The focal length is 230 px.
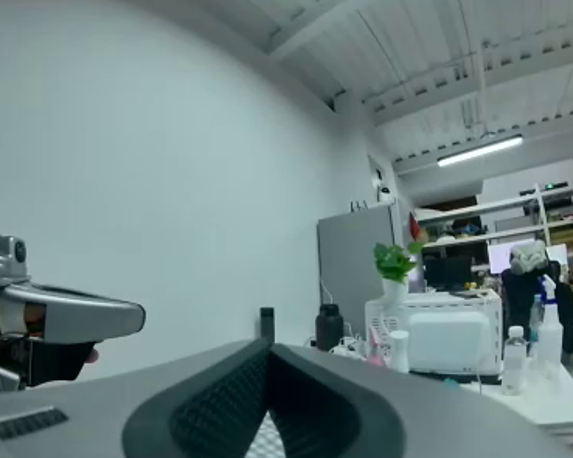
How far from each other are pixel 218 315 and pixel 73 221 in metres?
0.67

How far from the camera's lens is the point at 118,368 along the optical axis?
608mm

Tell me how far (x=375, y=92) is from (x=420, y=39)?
73.2 cm

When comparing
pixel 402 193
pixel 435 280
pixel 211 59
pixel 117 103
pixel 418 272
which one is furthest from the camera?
pixel 402 193

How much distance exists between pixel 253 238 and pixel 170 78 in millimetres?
890

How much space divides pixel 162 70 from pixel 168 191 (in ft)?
2.00

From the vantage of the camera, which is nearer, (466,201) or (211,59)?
(211,59)

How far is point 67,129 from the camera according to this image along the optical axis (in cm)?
57.5

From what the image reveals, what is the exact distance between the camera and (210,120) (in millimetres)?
1064

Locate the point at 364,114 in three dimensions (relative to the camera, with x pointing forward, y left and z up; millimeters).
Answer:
(2273, -831, 1207)

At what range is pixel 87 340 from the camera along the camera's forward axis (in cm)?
11.7

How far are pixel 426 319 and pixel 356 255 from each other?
0.71m

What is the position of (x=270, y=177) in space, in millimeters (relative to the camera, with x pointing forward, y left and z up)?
(1331, 88, 298)

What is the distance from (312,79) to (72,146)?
2.09 meters

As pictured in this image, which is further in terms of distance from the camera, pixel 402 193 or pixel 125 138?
pixel 402 193

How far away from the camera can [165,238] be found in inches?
32.38

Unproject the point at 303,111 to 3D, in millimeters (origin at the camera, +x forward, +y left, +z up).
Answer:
(1753, -146, 945)

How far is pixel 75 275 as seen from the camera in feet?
1.85

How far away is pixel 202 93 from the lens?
3.434 feet

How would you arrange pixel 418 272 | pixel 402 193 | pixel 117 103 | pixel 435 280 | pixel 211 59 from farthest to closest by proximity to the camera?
pixel 402 193, pixel 435 280, pixel 418 272, pixel 211 59, pixel 117 103

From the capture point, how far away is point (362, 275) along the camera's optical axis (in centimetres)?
132.6

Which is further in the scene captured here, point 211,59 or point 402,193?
point 402,193

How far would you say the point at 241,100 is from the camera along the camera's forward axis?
4.100 feet
